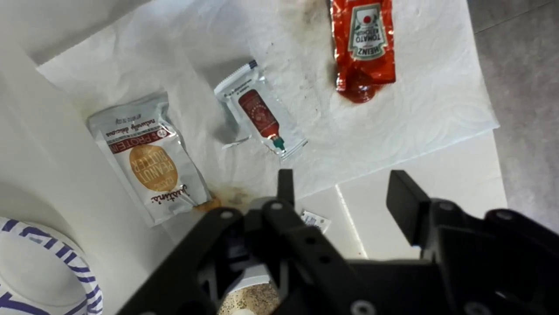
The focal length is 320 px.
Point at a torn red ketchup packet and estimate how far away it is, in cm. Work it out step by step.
Position in the image: (366, 39)
Endpoints: (333, 52), (393, 48)
Apparent size = √((393 − 333)² + (52 − 48)²) = 60 px
Actual size ≈ 4.0 cm
Distance = focal length × actual size ÷ apparent size = 320 × 4.0 ÷ 60 = 21.3 cm
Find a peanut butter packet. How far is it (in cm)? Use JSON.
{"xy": [153, 168], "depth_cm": 25.7}
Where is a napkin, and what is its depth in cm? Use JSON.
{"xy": [419, 109], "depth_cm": 23.2}
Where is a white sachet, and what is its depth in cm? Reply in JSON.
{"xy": [266, 113], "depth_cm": 23.2}
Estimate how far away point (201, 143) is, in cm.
25.3
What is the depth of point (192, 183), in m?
0.265
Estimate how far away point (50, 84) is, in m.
0.242
